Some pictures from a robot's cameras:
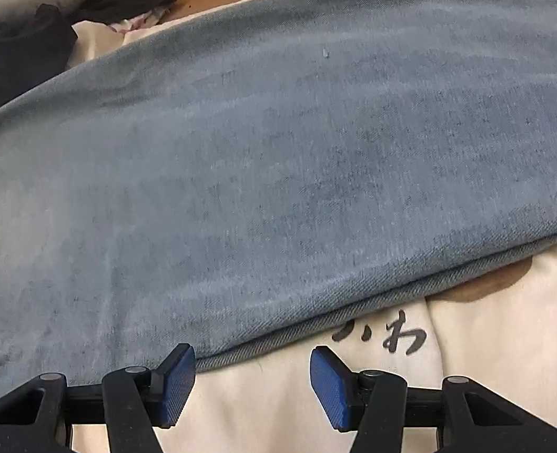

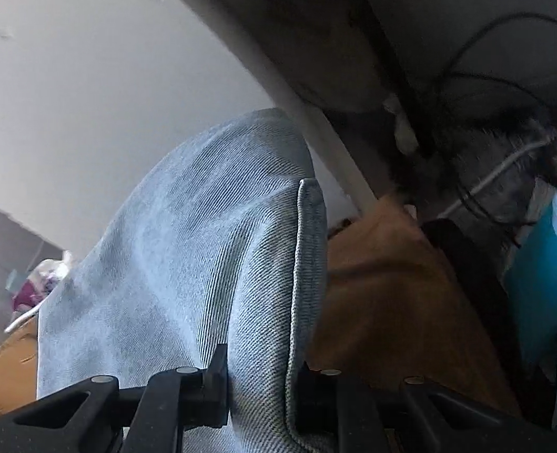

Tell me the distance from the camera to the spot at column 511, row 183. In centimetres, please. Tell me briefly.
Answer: Its depth is about 40.0 centimetres.
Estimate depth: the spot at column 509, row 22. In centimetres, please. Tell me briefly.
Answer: Somewhere near 35.4 centimetres.
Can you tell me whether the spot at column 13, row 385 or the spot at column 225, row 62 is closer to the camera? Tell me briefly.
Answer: The spot at column 225, row 62 sits closer.
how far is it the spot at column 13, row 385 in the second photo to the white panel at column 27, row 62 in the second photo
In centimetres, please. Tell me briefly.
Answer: approx 59.4 centimetres
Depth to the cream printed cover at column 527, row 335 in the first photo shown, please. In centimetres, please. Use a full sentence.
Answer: The cream printed cover at column 527, row 335 in the first photo shown sits about 14.8 centimetres away.
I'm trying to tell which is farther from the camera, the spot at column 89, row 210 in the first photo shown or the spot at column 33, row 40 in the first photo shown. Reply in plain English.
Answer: the spot at column 33, row 40 in the first photo shown
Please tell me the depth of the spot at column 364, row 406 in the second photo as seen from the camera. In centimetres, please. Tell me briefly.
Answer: Somewhere near 7.4 centimetres.
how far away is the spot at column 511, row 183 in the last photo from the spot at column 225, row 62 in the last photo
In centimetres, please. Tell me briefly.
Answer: About 34.5 centimetres apart.
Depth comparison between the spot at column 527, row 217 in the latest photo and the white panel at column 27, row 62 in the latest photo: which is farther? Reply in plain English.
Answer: The spot at column 527, row 217 in the latest photo, I'd say.
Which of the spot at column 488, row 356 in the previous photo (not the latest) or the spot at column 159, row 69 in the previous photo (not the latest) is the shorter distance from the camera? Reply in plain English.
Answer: The spot at column 488, row 356 in the previous photo (not the latest).
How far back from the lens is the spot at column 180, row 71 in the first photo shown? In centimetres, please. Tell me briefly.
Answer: Depth: 29.8 centimetres.
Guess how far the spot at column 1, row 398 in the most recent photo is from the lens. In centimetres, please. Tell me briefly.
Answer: About 59.3 centimetres from the camera.
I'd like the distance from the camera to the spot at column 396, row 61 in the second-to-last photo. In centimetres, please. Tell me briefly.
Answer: Close to 23.7 centimetres.
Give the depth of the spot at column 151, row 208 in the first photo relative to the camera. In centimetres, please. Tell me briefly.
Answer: About 24.4 centimetres.
